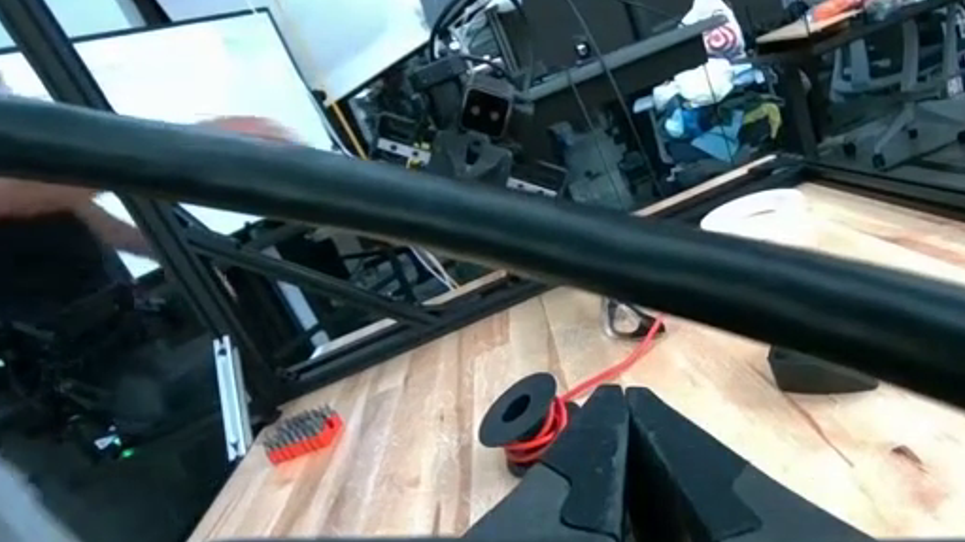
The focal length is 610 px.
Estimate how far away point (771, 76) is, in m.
2.968
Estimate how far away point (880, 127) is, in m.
3.352
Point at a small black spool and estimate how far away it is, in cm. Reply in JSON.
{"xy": [512, 423], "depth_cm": 42.1}
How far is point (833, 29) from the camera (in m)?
2.018
